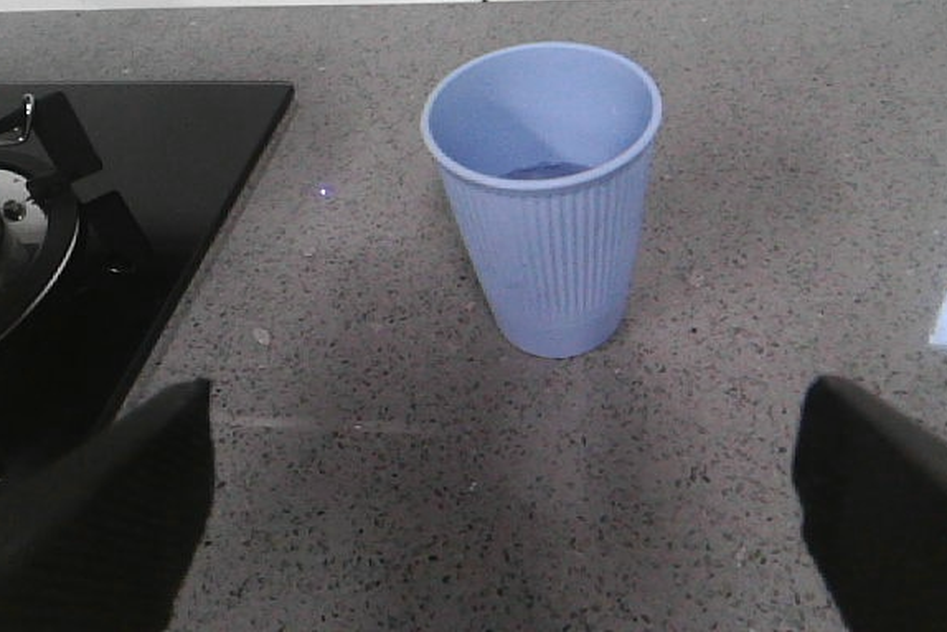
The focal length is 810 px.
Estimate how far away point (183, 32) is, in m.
0.559
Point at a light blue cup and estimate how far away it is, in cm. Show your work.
Pixel: (537, 129)
Opposite edges: (514, 47), (621, 320)
Span in pixels = √((621 - 514)² + (320 - 47)²) = 293 px
Real span ≈ 11.7 cm
Distance from the camera = focal length · real span / span in pixels = 810 · 11.7 / 293 = 32.3 cm
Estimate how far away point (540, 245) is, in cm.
26.8
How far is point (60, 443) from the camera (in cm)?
31.7
